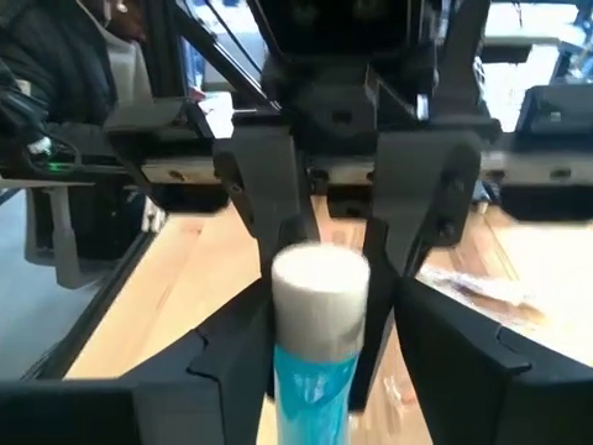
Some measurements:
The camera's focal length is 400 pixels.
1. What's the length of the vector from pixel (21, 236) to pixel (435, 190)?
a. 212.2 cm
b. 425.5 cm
a. 212.2 cm
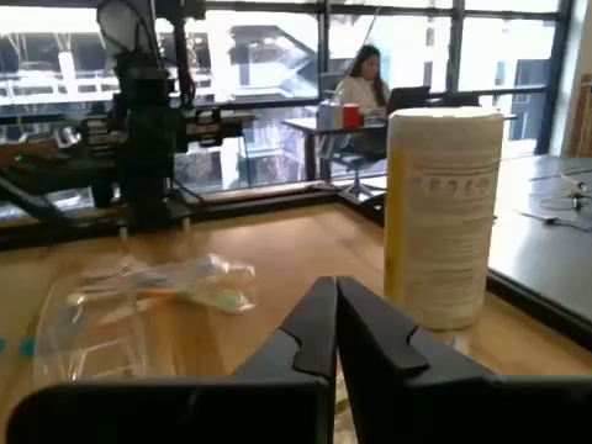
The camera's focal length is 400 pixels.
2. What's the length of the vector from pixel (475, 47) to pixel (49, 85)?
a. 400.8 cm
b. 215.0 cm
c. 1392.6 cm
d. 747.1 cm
a. 400.8 cm
